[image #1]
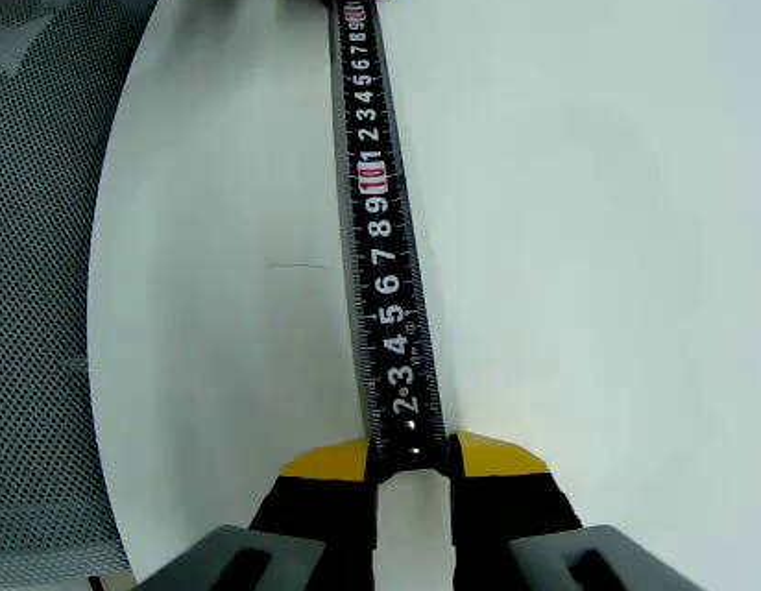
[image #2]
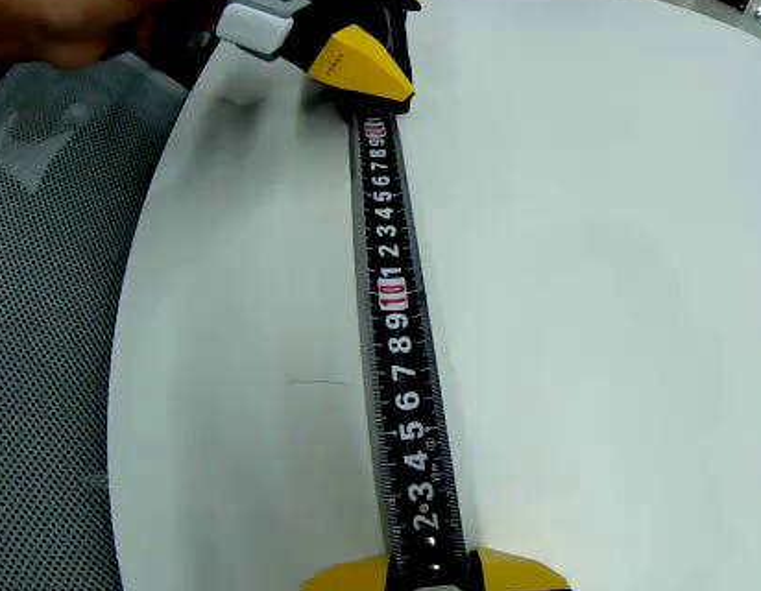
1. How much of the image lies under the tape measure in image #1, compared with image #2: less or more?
More.
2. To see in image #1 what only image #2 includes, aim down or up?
Up.
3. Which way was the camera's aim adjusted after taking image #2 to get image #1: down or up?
Down.
